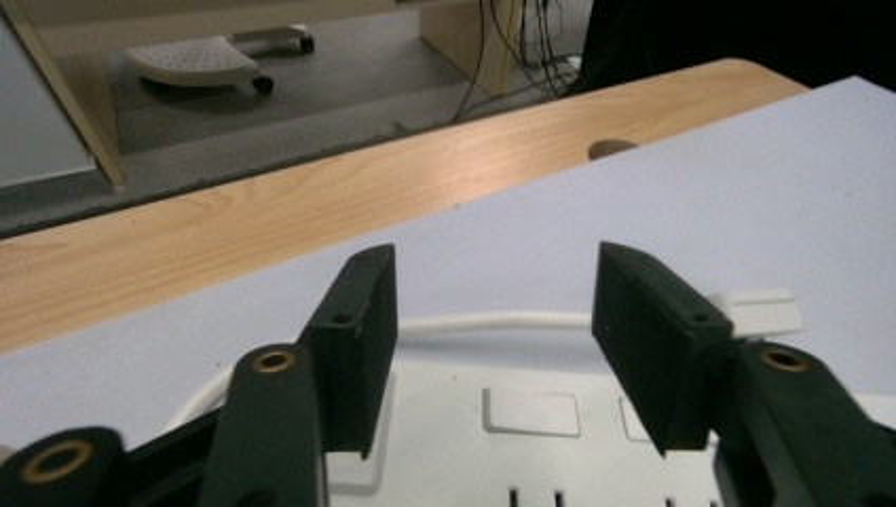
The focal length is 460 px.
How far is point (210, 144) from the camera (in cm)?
134.4
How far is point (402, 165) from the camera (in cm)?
30.2
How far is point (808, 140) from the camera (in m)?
0.32
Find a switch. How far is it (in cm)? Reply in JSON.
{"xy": [525, 412], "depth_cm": 14.1}
